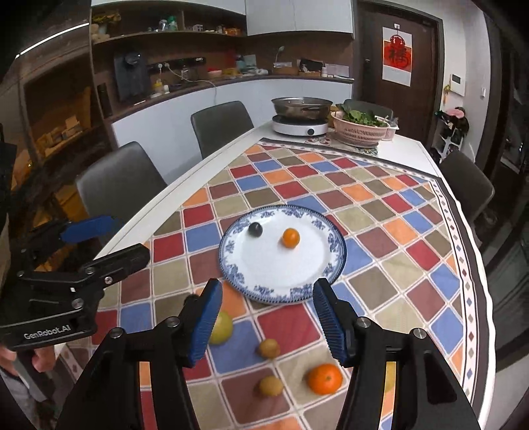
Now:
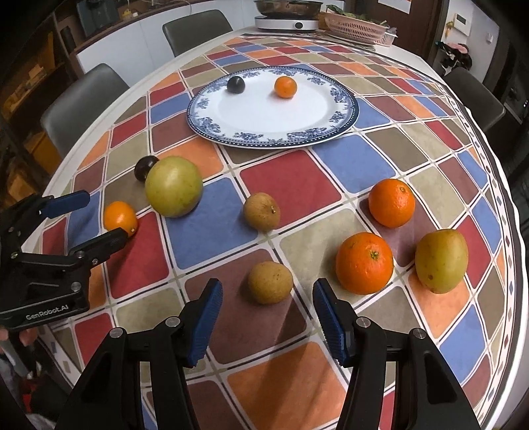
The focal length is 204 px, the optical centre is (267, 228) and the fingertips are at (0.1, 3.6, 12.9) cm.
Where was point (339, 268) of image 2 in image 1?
[310, 381]
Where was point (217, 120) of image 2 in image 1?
[241, 268]
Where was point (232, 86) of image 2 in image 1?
[253, 230]
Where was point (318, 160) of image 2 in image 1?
[309, 310]
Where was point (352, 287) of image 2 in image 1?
[316, 391]
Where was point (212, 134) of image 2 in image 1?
[239, 285]
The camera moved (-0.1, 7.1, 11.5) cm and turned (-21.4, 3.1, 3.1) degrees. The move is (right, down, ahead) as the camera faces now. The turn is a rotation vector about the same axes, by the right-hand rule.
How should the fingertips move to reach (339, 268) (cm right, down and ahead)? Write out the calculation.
Match in image 1: (310, 381)
Lens distortion: too large to triangulate
Depth ≈ 12.3 cm
Right of the camera ≈ 4.6 cm
Down from the camera ≈ 2.6 cm
From the fingertips = (right, down, depth) − fingertips = (4.6, 2.6, 12.3) − (0.1, 3.6, 12.9) = (4.5, -1.0, -0.6) cm
Between the fingers? maybe
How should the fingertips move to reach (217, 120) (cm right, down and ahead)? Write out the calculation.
Match in image 1: (241, 268)
Lens distortion: too large to triangulate
Depth ≈ 21.0 cm
Right of the camera ≈ -5.9 cm
Down from the camera ≈ -12.6 cm
From the fingertips = (right, down, depth) − fingertips = (-5.9, -12.6, 21.0) − (0.1, 3.6, 12.9) = (-6.0, -16.2, 8.1) cm
Between the fingers? no
